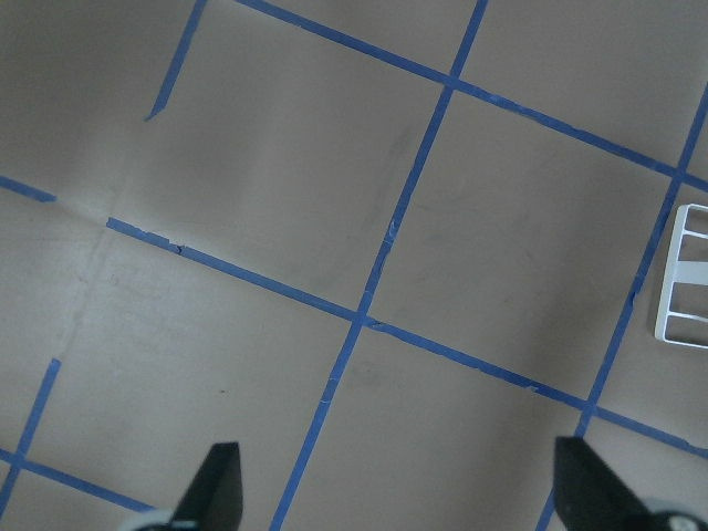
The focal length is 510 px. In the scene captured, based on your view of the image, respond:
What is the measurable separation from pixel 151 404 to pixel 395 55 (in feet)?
1.312

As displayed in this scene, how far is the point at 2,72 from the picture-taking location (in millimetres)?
473

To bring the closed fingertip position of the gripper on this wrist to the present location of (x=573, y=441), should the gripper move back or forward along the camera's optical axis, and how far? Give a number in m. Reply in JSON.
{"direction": "back", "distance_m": 0.022}

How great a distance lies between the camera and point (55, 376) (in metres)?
0.479

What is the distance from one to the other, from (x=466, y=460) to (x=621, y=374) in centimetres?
17.1

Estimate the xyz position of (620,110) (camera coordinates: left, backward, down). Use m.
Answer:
(-0.253, -0.492, -0.149)

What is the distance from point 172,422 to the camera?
1.584 ft

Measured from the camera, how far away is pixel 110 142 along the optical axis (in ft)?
1.566

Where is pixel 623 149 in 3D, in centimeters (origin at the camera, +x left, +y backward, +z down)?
(-25.6, -49.3, -11.1)

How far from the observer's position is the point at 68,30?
474 millimetres

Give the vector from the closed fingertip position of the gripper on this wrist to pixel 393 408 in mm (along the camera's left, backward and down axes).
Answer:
(-23, -329, 79)

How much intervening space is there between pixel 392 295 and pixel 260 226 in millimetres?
140

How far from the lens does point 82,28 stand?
475 millimetres

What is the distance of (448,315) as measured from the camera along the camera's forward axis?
0.490m

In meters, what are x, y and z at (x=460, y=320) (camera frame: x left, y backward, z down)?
(-0.099, -0.490, 0.052)

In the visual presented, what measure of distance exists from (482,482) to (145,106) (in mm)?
477

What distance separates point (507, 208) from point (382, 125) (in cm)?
14.2

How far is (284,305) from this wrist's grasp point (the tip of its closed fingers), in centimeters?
33.4

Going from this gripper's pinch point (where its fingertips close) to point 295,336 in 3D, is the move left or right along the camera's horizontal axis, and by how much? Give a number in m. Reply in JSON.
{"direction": "left", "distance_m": 0.069}

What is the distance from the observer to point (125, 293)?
480 millimetres

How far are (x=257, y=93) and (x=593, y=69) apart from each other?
1.051ft

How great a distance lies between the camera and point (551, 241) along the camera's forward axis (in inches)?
19.35
